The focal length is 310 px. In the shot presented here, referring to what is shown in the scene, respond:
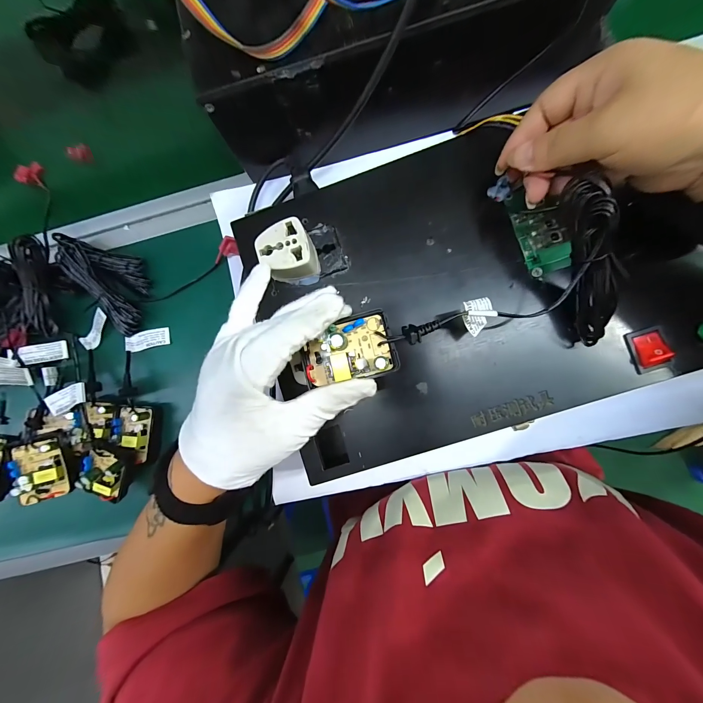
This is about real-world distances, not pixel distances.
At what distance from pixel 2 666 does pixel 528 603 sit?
75.0cm

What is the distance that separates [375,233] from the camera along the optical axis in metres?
0.25

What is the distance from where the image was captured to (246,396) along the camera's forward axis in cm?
16.2

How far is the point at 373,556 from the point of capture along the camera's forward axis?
0.733 feet

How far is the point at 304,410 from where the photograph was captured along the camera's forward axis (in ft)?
0.60

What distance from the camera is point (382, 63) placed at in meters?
0.21

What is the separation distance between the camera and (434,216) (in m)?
0.25

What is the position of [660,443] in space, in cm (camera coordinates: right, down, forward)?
(33.5, 10.0, 33.3)

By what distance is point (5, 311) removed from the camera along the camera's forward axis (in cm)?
30.8

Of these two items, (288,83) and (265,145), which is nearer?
(288,83)

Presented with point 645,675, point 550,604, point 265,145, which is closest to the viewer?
point 645,675

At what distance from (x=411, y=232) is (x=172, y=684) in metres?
0.35

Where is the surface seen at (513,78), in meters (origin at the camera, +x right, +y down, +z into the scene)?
(0.130, -0.221, 0.248)

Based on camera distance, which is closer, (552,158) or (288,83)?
(552,158)

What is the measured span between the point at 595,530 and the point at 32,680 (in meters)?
0.84

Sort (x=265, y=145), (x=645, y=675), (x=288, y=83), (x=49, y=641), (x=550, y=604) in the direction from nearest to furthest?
(x=645, y=675)
(x=550, y=604)
(x=288, y=83)
(x=265, y=145)
(x=49, y=641)

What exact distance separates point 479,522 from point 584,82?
0.28 m

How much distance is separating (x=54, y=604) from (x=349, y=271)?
75.9 centimetres

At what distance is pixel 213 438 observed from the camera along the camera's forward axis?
17.6 cm

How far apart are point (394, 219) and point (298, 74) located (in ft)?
0.39

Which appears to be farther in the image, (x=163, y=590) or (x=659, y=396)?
(x=659, y=396)

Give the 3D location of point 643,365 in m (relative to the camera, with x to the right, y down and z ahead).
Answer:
(0.210, 0.010, 0.220)

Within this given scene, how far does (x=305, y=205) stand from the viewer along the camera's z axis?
0.26 meters
